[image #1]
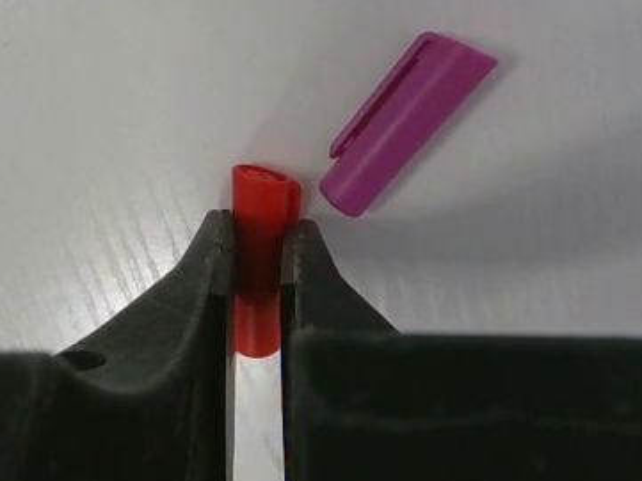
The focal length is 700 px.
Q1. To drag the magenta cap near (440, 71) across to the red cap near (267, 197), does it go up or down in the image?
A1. Down.

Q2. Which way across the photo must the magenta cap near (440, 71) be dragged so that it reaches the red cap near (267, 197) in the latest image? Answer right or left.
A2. Left.

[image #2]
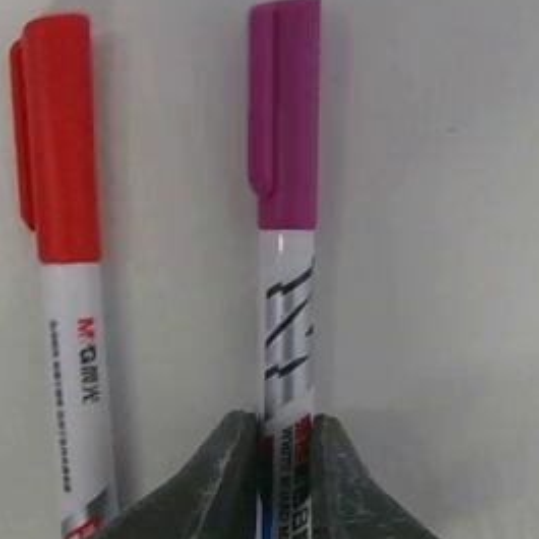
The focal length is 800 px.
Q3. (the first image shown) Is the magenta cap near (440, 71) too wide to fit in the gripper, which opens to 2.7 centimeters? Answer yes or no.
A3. No.

